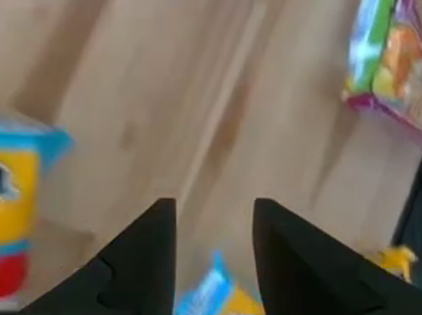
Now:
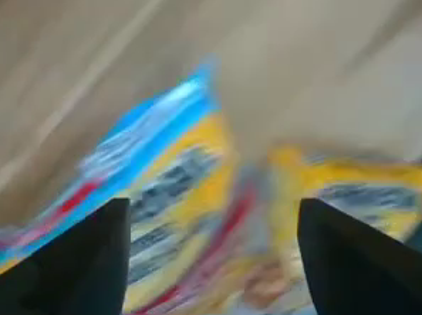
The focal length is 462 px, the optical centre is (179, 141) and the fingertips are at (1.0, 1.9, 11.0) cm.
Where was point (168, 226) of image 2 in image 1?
out of view
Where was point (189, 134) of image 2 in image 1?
[223, 309]
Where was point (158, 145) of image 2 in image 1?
out of view
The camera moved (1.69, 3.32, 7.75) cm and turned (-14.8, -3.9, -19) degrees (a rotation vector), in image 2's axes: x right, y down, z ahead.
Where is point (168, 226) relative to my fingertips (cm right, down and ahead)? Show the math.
Same point in image 1: out of view, so can't triangulate
Depth ≈ 18.5 cm
Right of the camera = (x - centre x) · depth / focal length = (168 - 179) · 18.5 / 462 = -0.4 cm
Down from the camera = (y - centre y) · depth / focal length = (226 - 141) · 18.5 / 462 = 3.4 cm
From the fingertips = (right, down, depth) - fingertips = (-0.4, 3.4, 18.5) - (1.0, 1.9, 11.0) = (-1.4, 1.5, 7.5) cm
Between the fingers? no
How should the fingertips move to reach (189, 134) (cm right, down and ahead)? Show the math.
Same point in image 1: (223, 309)
Lens distortion: small
With the camera's turn undone = (223, 309) rotated by (14.8, 3.9, 19) degrees = (216, 195)
Shift in y = 195 - 134 = 61 px
Pixels from centre = 195 - 141 = 54 px
Depth = (focal length · move down - pixels from centre · move ahead) / shift = (462 · 3.32 - 54 · 7.75) / 61 = (1533.84 - 418.5) / 61 = 1115.34 / 61 = 18.3 cm
Right of the camera = (x - centre x) · depth / focal length = (189 - 179) · 18.3 / 462 = 0.4 cm
Down from the camera = (y - centre y) · depth / focal length = (134 - 141) · 18.3 / 462 = -0.3 cm
From the fingertips = (right, down, depth) - fingertips = (0.4, -0.3, 18.3) - (1.0, 1.9, 11.0) = (-0.6, -2.2, 7.3) cm
Between the fingers? no
